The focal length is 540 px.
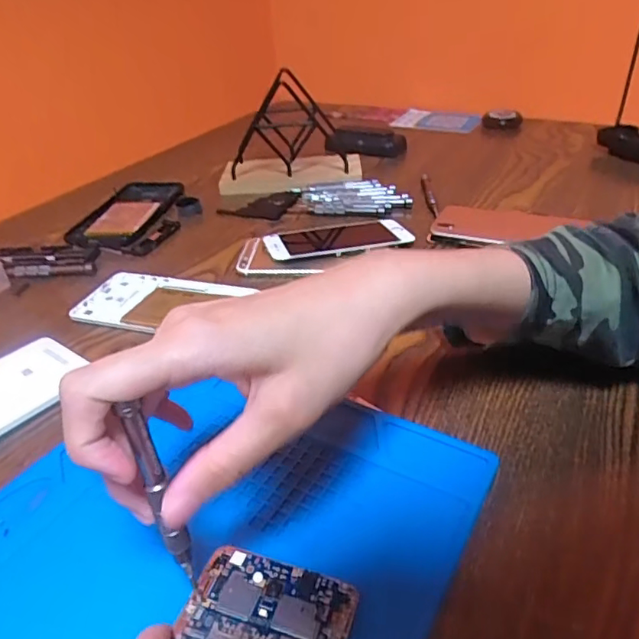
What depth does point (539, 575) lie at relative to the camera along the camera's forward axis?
0.245 metres

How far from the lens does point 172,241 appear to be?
545mm

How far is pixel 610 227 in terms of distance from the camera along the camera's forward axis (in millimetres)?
311

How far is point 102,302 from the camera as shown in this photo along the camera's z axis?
1.506ft

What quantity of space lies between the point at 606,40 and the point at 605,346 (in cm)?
49.4

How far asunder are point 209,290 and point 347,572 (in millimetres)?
276

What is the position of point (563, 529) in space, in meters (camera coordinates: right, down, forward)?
(0.118, 0.101, 0.263)

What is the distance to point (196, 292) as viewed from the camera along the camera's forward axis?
45.9cm

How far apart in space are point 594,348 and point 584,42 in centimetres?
47.0

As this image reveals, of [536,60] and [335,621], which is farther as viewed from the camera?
[536,60]

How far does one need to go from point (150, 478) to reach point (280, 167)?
0.520m

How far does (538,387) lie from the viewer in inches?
13.56

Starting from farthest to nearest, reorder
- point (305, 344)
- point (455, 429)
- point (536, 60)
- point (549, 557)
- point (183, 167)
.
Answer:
point (183, 167) > point (536, 60) > point (455, 429) > point (549, 557) > point (305, 344)

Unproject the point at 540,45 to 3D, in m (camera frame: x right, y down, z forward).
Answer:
(0.237, -0.293, 0.583)

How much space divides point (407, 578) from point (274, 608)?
0.061m

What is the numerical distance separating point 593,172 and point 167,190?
0.517 metres

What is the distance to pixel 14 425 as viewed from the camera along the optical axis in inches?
13.26

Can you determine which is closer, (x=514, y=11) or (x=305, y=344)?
(x=305, y=344)

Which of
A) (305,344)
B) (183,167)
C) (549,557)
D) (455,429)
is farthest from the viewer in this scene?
(183,167)

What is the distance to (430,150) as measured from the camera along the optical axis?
0.722 meters

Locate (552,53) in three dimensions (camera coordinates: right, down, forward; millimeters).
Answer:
(265, -303, 621)

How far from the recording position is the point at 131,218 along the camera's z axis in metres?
0.592
